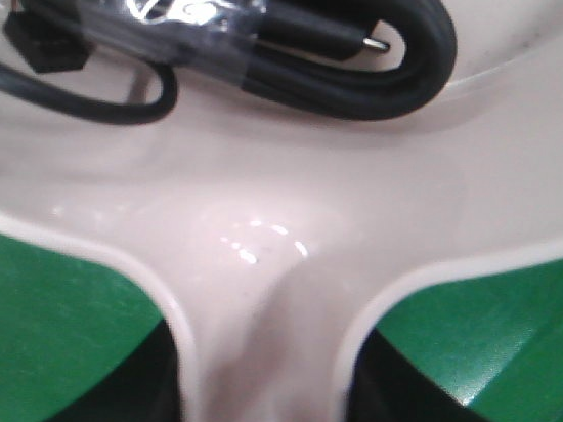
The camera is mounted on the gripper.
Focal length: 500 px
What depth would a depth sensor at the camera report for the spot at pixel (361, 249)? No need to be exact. 0.11 metres.
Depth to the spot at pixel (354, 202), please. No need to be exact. 0.12 metres.
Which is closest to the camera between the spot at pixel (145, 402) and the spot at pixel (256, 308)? The spot at pixel (145, 402).
